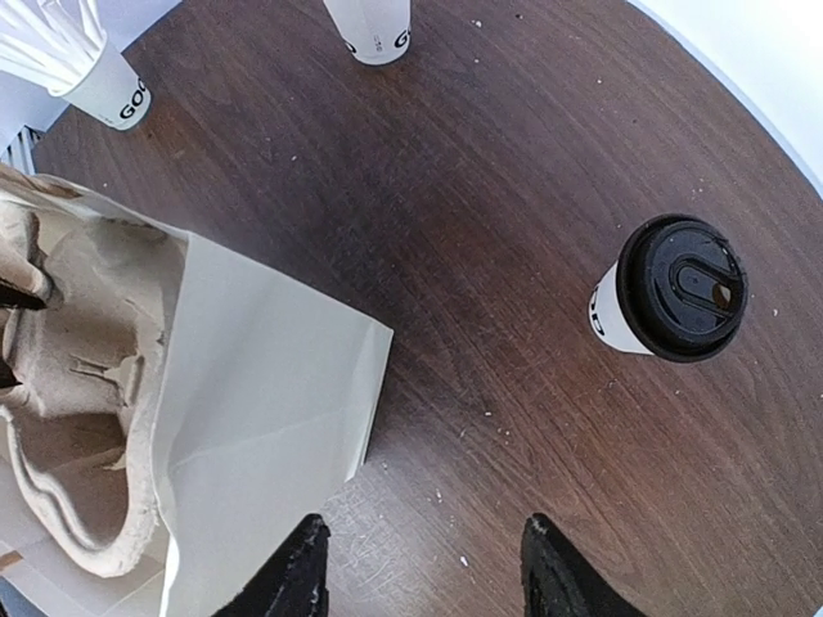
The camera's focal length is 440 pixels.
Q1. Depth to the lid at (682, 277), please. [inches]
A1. 8.4 inches

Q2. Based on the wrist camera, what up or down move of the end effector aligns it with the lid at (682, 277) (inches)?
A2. 0.6 inches up

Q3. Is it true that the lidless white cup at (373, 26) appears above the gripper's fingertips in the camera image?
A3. yes

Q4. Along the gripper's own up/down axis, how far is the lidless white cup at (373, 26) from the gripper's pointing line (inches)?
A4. 7.1 inches up

